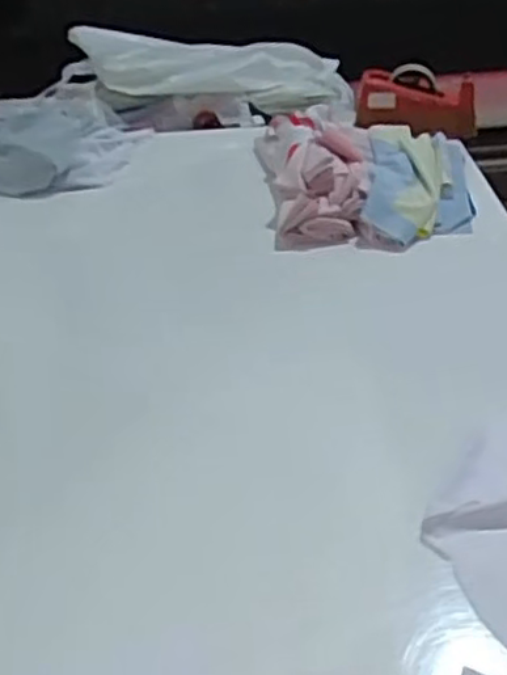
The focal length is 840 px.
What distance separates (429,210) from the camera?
1092 mm

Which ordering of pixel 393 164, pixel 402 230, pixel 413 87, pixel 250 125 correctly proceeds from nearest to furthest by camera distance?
pixel 402 230
pixel 393 164
pixel 413 87
pixel 250 125

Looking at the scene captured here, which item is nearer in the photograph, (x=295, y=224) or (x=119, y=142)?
(x=295, y=224)

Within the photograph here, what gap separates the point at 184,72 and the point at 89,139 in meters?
0.270

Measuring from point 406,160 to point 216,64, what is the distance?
48.5cm

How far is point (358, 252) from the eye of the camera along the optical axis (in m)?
1.097

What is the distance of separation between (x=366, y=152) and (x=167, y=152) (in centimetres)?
36.6

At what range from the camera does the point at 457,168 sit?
3.907ft

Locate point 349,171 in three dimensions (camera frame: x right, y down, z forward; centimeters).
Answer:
(12.8, -22.4, 111.3)

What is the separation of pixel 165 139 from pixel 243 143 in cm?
13.1

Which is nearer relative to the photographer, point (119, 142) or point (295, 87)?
point (119, 142)

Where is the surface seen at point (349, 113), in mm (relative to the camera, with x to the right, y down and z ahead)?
(181, -424, 1563)

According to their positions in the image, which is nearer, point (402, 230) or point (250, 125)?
point (402, 230)

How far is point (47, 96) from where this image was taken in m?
1.541

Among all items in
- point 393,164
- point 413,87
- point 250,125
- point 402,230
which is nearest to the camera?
point 402,230

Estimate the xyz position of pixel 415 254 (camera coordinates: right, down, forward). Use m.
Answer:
(0.215, -0.110, 1.096)

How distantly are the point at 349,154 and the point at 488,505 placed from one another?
0.630 metres

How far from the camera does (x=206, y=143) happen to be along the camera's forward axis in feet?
4.684

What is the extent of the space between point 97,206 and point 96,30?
0.499m

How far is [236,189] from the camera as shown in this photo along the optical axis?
1371 millimetres

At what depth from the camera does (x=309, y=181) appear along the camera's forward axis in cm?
113.1

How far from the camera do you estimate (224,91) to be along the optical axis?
1.515m

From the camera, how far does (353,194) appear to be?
42.51 inches
